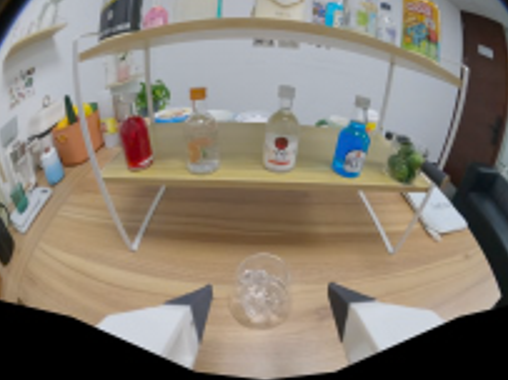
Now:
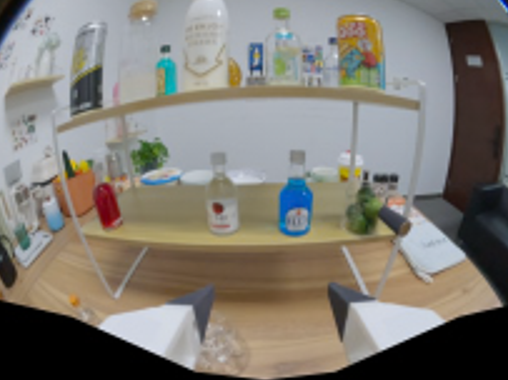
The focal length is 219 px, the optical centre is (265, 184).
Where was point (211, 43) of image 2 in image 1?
out of view
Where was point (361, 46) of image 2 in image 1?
[427, 23]
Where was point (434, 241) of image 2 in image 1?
[441, 204]
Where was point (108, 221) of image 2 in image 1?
[137, 159]
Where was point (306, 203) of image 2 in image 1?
[364, 147]
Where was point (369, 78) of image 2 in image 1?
[429, 50]
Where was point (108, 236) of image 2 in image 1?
[136, 176]
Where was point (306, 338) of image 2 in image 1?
[340, 282]
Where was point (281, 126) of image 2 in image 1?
[286, 73]
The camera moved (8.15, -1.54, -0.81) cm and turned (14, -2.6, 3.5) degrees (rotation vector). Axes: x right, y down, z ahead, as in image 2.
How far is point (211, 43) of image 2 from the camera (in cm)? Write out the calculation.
Match in image 1: out of view, so can't triangulate
Depth by eye ≈ 18.7 cm
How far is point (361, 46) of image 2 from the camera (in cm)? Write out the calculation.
Match in image 1: (427, 23)
Lens distortion: too large to triangulate
Depth by eye ≈ 17.6 cm
